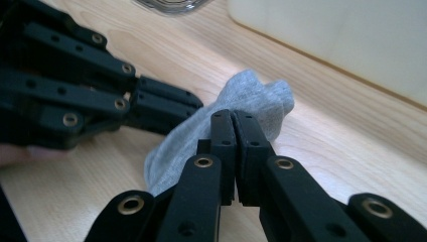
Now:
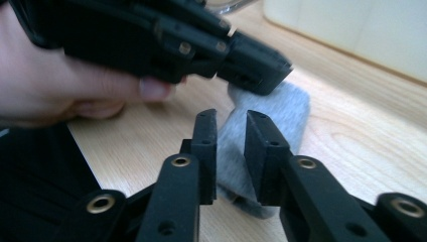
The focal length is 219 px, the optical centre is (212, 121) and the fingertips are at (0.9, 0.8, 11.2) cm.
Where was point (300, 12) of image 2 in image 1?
[268, 14]
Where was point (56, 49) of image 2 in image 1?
out of view
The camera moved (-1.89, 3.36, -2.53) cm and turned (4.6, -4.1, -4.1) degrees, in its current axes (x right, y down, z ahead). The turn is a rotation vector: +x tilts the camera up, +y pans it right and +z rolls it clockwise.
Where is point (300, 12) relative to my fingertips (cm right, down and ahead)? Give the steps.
Match in image 1: (268, 14)
Lens distortion: small
Corrected for the turn = (268, 14) rotated by (-4.6, 4.1, 4.1) degrees = (290, 38)
Shift in y = 38 - 12 = 26 px
Pixels from centre = 38 - 121 = -83 px
Depth = (focal length · move down - pixels from centre · move ahead) / shift = (219 · 3.36 - (-83) · (-2.53)) / 26 = (735.84 - 209.99) / 26 = 525.85 / 26 = 20.2 cm
Right of the camera = (x - centre x) · depth / focal length = (300 - 212) · 20.2 / 219 = 8.1 cm
Down from the camera = (y - centre y) · depth / focal length = (12 - 121) · 20.2 / 219 = -10.1 cm
From the fingertips = (right, down, depth) - fingertips = (8.1, -10.1, 20.2) - (0.9, 0.8, 11.2) = (7.2, -10.9, 9.0) cm
Would closing now pinch that exact spot? no
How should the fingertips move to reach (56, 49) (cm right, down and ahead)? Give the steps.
Match in image 1: out of view, so can't triangulate
Estimated depth ≈ 9.9 cm
Right of the camera = (x - centre x) · depth / focal length = (56 - 212) · 9.9 / 219 = -7.1 cm
Down from the camera = (y - centre y) · depth / focal length = (49 - 121) · 9.9 / 219 = -3.3 cm
From the fingertips = (right, down, depth) - fingertips = (-7.1, -3.3, 9.9) - (0.9, 0.8, 11.2) = (-8.0, -4.1, -1.3) cm
Would closing now pinch that exact spot? no
